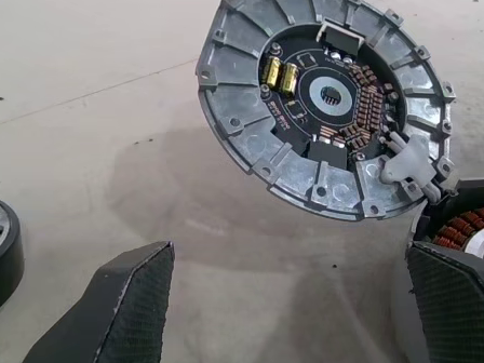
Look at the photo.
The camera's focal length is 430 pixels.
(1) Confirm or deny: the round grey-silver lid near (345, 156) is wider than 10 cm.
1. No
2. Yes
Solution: 1. No
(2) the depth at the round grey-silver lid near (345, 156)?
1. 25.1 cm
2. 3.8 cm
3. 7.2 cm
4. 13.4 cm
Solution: 4. 13.4 cm
